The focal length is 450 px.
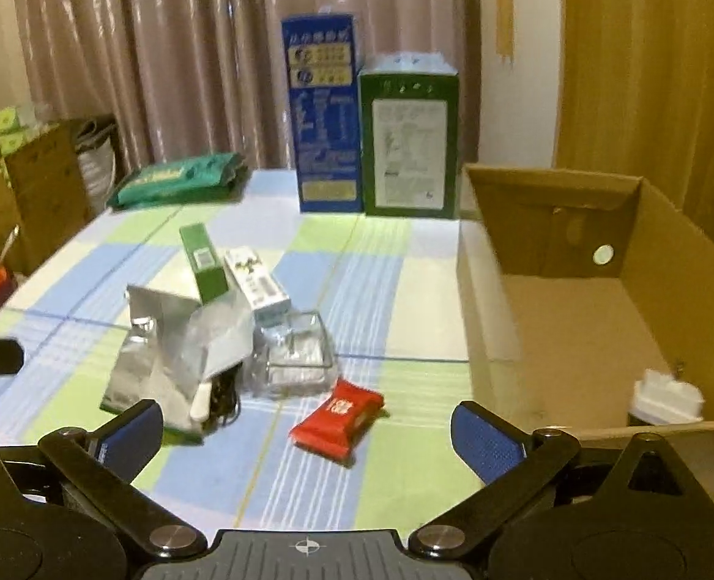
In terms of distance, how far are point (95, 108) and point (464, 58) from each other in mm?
1438

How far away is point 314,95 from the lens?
0.554 meters

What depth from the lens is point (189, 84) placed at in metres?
1.501

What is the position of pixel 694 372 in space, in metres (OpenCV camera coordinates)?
(0.305, 0.071, 0.326)

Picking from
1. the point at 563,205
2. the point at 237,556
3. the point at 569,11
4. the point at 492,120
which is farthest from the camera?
the point at 492,120

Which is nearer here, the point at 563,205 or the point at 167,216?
the point at 563,205

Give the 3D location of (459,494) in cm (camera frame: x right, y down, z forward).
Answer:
(7.4, 14.0, 29.0)

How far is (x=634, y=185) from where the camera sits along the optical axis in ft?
1.394

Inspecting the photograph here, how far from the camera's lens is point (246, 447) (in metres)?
0.326

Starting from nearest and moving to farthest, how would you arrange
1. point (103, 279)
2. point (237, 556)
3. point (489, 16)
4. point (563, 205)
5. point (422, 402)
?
1. point (237, 556)
2. point (422, 402)
3. point (563, 205)
4. point (103, 279)
5. point (489, 16)

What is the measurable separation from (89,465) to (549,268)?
19.82 inches

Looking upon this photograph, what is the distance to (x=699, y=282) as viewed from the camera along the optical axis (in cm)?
32.4

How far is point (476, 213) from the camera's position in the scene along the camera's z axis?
0.353m

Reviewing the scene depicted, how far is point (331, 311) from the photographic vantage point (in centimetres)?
46.5

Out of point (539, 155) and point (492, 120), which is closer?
point (539, 155)

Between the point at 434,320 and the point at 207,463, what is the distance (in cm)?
25.2

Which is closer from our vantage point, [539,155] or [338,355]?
[338,355]

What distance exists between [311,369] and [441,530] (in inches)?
12.73

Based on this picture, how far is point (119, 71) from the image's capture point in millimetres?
1409

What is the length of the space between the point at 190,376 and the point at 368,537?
334mm

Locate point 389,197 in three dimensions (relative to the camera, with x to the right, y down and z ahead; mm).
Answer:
(45, -125, 619)

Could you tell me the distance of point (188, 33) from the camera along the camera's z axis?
1.389 meters

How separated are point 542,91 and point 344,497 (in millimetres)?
782
